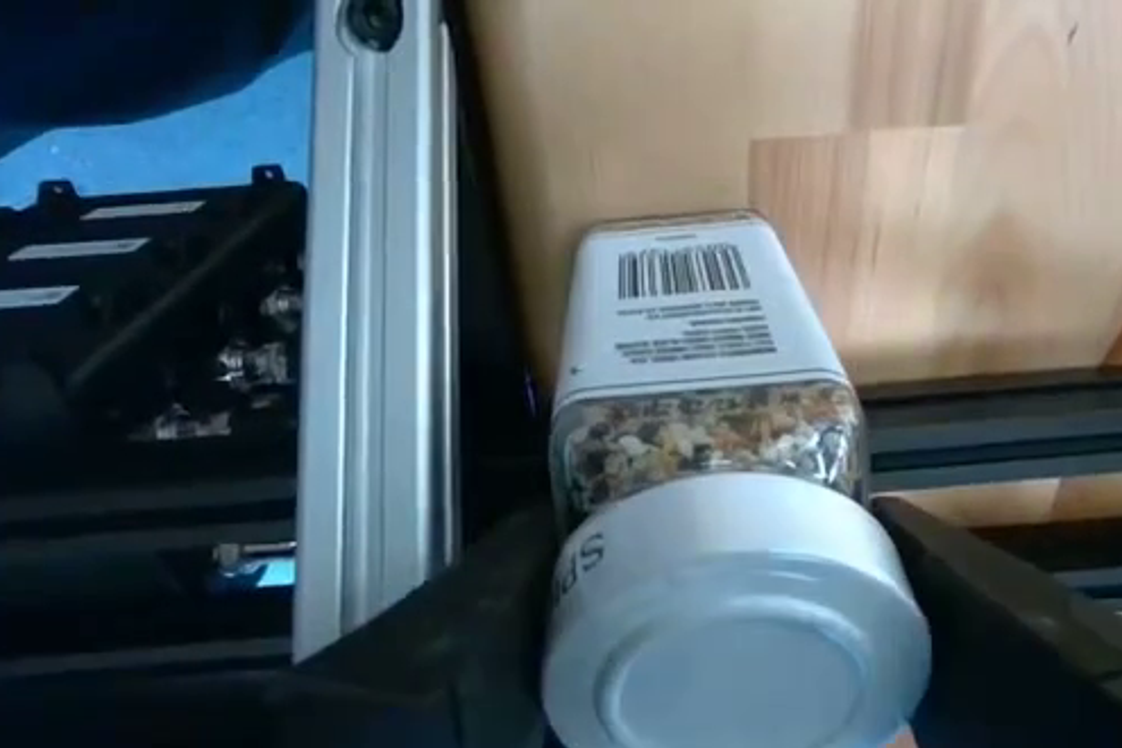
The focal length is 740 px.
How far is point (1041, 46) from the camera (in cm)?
14.8
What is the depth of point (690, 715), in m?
0.08
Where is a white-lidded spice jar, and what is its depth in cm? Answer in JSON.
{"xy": [737, 660], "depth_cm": 7.9}
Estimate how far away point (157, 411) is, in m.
0.20
